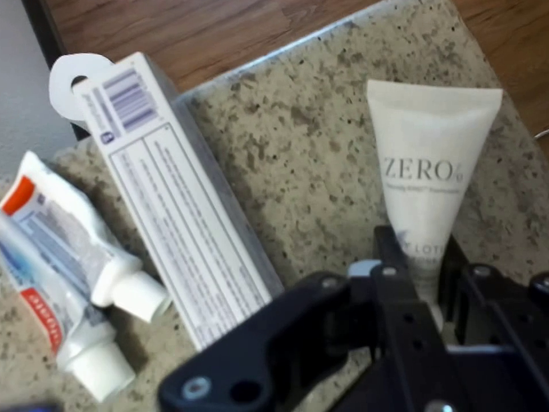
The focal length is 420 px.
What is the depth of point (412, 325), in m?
0.095
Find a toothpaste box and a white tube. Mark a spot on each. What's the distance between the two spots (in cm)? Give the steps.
Toothpaste box: pixel (202, 242), depth: about 16.6 cm
White tube: pixel (47, 205), depth: about 19.1 cm
Offset in the image plane: about 8.0 cm
Depth offset = 19.1 - 16.6 = 2.5 cm
Total distance = sqrt(offset in the image plane^2 + depth offset^2) = sqrt(8.0^2 + 2.5^2) = 8.4 cm
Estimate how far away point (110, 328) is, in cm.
17.9
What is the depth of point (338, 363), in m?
0.125
